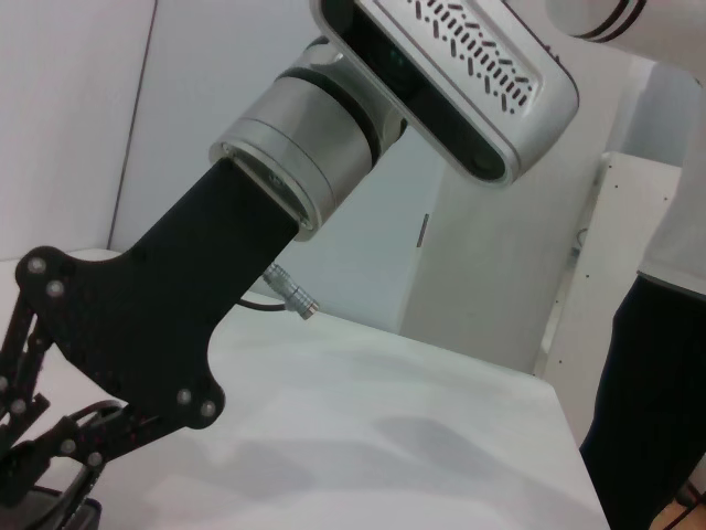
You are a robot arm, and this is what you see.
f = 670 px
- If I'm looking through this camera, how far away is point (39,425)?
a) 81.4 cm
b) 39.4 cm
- b
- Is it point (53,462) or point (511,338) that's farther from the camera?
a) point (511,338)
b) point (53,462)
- a
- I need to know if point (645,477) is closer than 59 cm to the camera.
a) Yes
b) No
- b
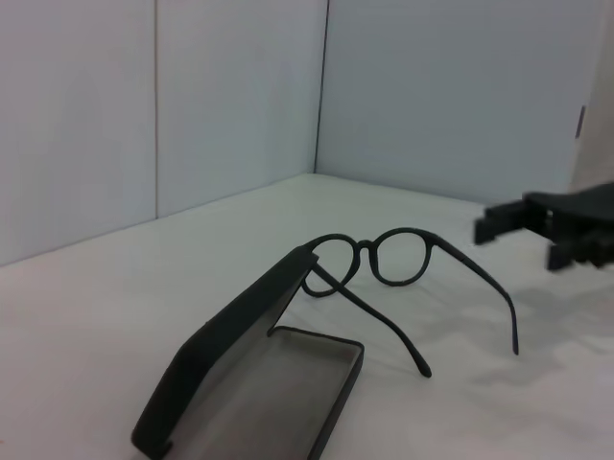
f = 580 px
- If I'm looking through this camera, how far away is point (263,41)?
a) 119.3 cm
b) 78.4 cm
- b
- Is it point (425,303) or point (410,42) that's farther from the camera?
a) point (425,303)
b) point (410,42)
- b
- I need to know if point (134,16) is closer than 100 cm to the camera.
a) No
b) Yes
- b
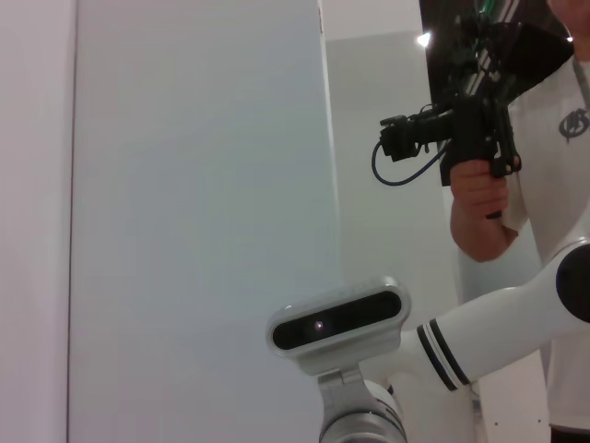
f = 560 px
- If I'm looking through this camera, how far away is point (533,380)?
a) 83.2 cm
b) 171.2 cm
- b
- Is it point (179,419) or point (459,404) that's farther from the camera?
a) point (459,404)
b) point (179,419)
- a
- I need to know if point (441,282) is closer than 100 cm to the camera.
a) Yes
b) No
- b
